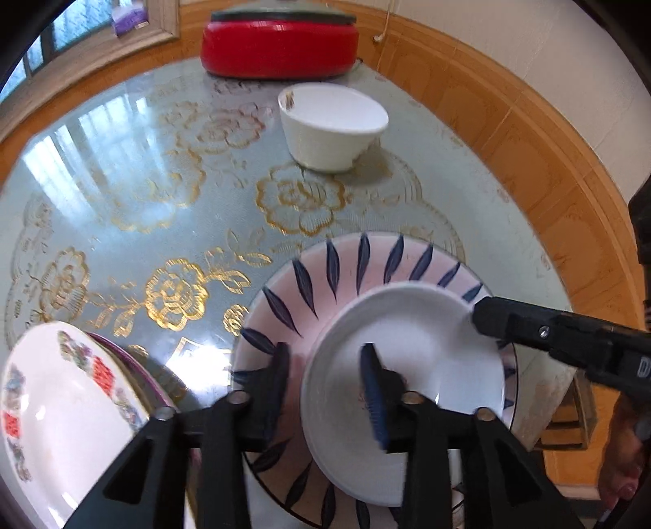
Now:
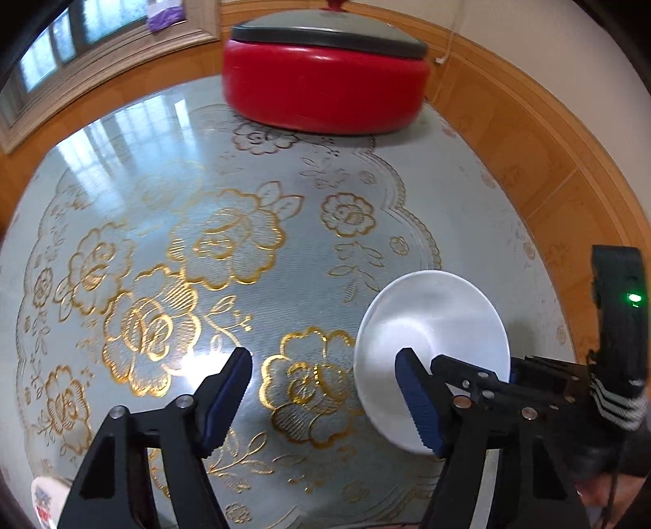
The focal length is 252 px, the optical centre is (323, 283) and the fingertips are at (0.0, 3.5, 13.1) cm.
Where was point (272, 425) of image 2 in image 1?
[268, 222]
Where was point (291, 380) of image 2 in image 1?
[280, 190]
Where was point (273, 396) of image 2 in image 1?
[266, 202]
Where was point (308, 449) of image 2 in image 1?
[300, 238]
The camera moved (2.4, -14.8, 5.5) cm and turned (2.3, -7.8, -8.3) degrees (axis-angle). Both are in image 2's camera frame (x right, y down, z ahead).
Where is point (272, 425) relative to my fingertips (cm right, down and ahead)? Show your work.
Same point in image 1: (268, 222)
Lens distortion: too large to triangulate
Depth ≈ 15.4 cm
Right of the camera ≈ -3.6 cm
Down from the camera ≈ 10.1 cm
From the fingertips = (right, down, depth) - fingertips = (-3.6, 10.1, 15.4) - (0.0, 3.5, 13.1) = (-3.6, 6.6, 2.3) cm
Between the fingers? no
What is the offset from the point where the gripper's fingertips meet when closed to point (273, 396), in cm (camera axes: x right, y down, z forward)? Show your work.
Same point in image 1: (266, 202)
Lens distortion: too large to triangulate
Depth ≈ 16.4 cm
Right of the camera ≈ -3.6 cm
Down from the camera ≈ 8.1 cm
From the fingertips = (right, down, depth) - fingertips = (-3.6, 8.1, 16.4) - (0.0, 3.5, 13.1) = (-3.6, 4.6, 3.3) cm
Between the fingers? no
